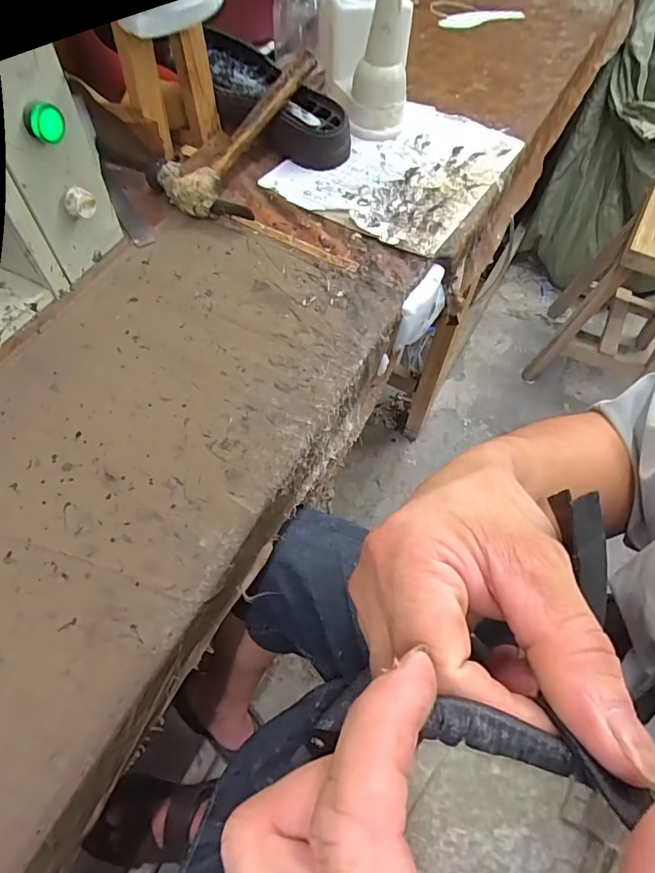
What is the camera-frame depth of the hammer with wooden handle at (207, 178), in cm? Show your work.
Edge pixels: (162, 190), (317, 63)
Physical size across the line of sight: about 23.8 cm
Apparent size = sqrt((317 - 162)^2 + (190 - 63)^2) = 200 px
Focal length: about 480 px
Distance = focal length * physical size / apparent size = 480 * 23.8 / 200 = 57.1 cm
